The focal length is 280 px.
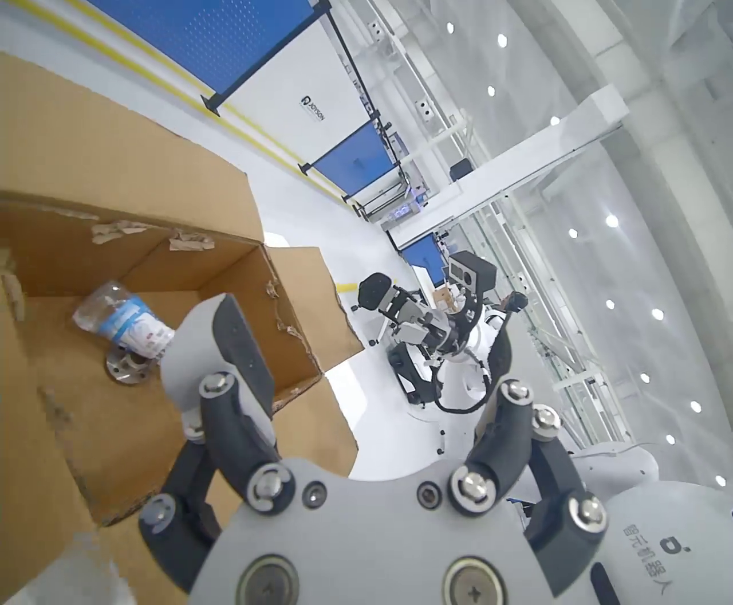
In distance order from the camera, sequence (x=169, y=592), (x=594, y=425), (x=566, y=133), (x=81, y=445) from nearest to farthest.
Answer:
(x=169, y=592) < (x=81, y=445) < (x=566, y=133) < (x=594, y=425)

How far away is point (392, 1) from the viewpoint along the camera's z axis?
18.569 ft

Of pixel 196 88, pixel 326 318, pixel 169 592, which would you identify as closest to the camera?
pixel 169 592

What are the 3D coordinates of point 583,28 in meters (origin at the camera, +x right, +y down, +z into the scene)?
(3.475, -4.550, 3.976)

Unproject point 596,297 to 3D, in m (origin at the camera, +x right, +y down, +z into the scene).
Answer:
(4.858, -0.120, 5.814)

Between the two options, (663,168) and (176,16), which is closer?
(176,16)

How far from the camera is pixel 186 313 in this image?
436 mm

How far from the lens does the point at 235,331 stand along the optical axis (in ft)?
0.316

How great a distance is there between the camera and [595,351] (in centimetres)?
594.0

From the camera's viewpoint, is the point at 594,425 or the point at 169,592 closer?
the point at 169,592

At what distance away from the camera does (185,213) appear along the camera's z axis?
0.308 metres

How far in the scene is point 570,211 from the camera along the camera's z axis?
228.97 inches

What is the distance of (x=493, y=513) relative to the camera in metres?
0.056

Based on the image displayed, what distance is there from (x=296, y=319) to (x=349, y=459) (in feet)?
0.712

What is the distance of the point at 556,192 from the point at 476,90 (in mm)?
2937

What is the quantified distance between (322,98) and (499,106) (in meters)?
5.419

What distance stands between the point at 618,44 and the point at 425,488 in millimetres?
7015

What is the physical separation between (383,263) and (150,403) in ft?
15.451

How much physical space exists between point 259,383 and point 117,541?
171 mm

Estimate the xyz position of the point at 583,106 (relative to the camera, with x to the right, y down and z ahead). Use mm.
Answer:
(3521, -3298, 4291)

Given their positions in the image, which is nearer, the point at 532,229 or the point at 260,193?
the point at 260,193

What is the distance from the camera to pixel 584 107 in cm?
427.8

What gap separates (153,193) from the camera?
0.906 feet
